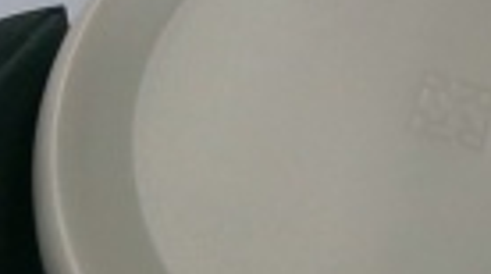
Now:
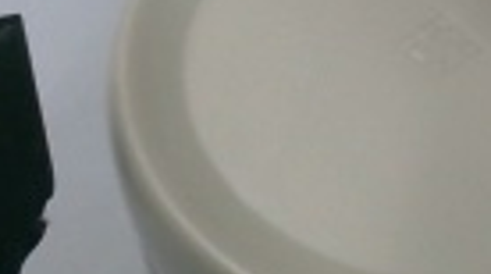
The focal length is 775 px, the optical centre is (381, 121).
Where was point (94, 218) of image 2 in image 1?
hidden
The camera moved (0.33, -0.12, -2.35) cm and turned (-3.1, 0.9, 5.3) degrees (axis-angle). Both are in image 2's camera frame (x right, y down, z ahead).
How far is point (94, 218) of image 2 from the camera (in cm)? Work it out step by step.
Same point in image 1: hidden, so can't triangulate
Depth by eye ≈ 24.7 cm
